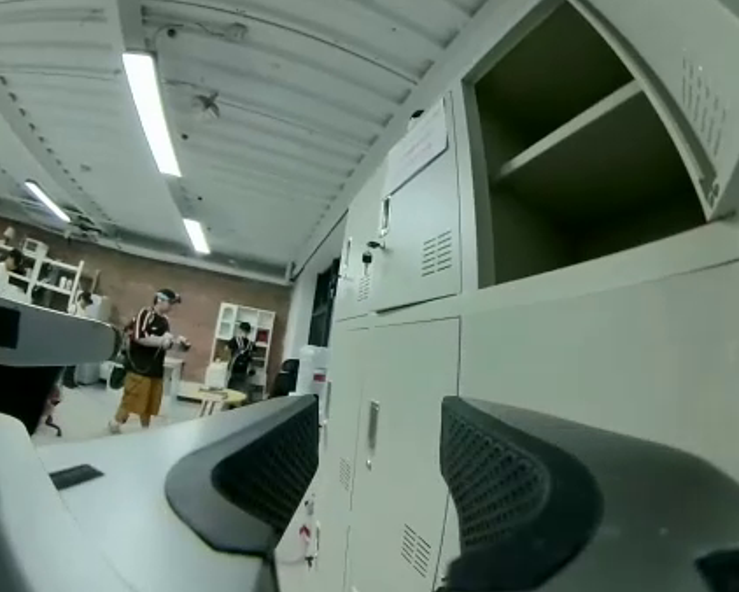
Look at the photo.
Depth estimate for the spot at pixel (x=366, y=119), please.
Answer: 167.5 centimeters
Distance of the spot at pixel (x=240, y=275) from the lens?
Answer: 471.9 centimeters
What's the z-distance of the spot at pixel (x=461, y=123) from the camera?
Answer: 38.4 centimeters
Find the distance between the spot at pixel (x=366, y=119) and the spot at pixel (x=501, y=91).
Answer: 157.7 centimeters
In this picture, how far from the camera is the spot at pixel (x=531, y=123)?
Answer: 44.7 centimeters
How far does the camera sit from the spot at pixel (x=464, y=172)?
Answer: 36.3 centimeters
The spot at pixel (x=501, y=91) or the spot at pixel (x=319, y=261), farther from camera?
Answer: the spot at pixel (x=319, y=261)
